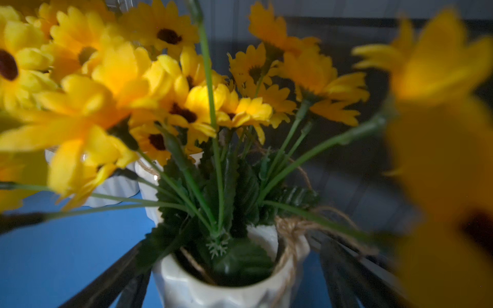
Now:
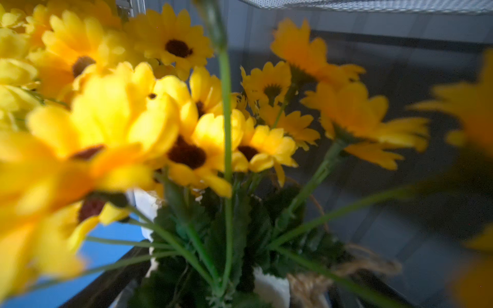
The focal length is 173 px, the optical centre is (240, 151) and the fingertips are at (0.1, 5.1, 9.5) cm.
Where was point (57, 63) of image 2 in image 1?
[65, 53]
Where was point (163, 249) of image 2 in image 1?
[167, 201]
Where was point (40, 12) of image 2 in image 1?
[45, 10]
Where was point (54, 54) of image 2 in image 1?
[62, 45]
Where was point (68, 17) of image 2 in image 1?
[72, 11]
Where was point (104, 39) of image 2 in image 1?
[105, 30]
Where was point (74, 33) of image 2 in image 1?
[78, 26]
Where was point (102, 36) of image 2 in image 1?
[102, 27]
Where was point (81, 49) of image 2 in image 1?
[84, 40]
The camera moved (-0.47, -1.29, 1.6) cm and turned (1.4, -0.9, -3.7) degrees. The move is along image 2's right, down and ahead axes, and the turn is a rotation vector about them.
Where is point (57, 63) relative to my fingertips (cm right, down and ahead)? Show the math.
In image 1: (65, 53)
Lens distortion: small, but non-square pixels can throw off triangulation
Depth ≈ 10.7 cm
Right of the camera ≈ -11.3 cm
Down from the camera ≈ -5.1 cm
From the fingertips = (right, down, depth) - fingertips = (-11.3, -5.1, 10.7) - (0.1, 5.1, 9.5) = (-11.4, -10.2, 1.2) cm
Between the fingers? no
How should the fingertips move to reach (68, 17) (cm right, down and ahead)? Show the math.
In image 1: (72, 11)
Lens distortion: small, but non-square pixels can throw off triangulation
Depth ≈ 10.0 cm
Right of the camera ≈ -9.9 cm
Down from the camera ≈ -7.2 cm
From the fingertips = (right, down, depth) - fingertips = (-9.9, -7.2, 10.0) - (0.1, 5.1, 9.5) = (-10.0, -12.3, 0.5) cm
Between the fingers? no
